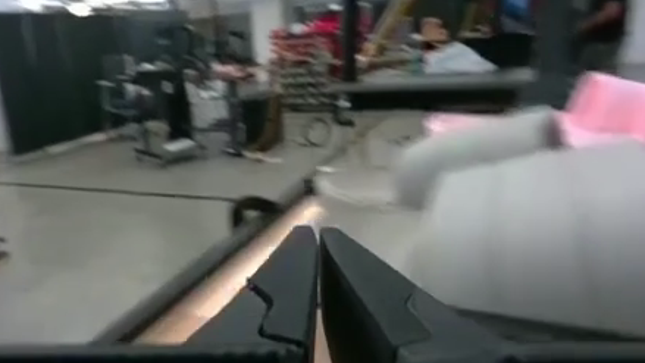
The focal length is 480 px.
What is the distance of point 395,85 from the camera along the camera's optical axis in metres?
1.23

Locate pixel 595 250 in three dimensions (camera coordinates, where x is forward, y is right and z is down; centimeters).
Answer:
(14.5, 7.7, 2.0)

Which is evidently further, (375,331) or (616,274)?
(616,274)

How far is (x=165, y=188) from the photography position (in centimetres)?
296.8

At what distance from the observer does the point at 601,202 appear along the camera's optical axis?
0.511 ft

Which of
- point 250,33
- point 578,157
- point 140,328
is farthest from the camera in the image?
point 250,33

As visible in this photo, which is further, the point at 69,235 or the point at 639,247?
the point at 69,235

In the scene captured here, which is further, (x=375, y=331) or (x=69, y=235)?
(x=69, y=235)

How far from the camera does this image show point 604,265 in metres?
0.14

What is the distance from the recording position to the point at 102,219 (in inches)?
102.01

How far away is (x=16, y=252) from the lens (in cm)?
229.3

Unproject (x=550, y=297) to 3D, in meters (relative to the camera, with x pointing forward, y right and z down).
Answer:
(0.146, 0.065, 0.033)

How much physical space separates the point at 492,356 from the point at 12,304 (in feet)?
7.58

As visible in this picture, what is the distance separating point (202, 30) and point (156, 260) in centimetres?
294.1

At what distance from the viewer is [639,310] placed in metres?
0.14

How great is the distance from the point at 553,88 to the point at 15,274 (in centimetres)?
231.5

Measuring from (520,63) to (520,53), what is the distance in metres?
0.03

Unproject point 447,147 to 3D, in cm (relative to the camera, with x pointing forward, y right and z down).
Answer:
(27.5, 6.9, -1.9)

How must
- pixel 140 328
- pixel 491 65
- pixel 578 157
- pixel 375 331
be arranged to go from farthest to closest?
pixel 491 65 → pixel 140 328 → pixel 578 157 → pixel 375 331

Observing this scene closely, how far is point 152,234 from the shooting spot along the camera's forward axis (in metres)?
2.40

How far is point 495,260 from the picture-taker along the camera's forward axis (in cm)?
15.6

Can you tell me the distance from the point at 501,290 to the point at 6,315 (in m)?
2.19

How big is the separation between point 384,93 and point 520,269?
44.32 inches
